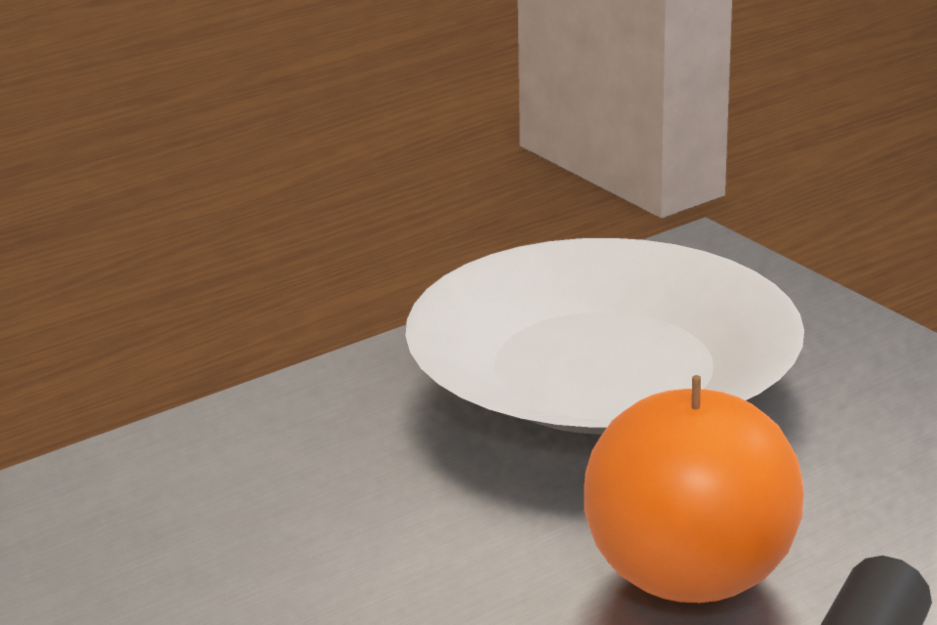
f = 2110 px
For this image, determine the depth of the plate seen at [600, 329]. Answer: It's 78 centimeters away.
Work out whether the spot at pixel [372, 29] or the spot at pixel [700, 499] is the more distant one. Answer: It would be the spot at pixel [372, 29].
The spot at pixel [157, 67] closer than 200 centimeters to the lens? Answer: No
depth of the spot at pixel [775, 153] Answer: It's about 318 centimeters away.
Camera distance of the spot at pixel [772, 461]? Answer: Roughly 61 centimeters.
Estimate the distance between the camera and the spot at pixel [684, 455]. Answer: 60 centimeters or so.
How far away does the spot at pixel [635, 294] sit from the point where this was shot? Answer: About 79 centimeters.
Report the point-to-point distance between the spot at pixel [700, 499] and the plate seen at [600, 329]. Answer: Approximately 19 centimeters.
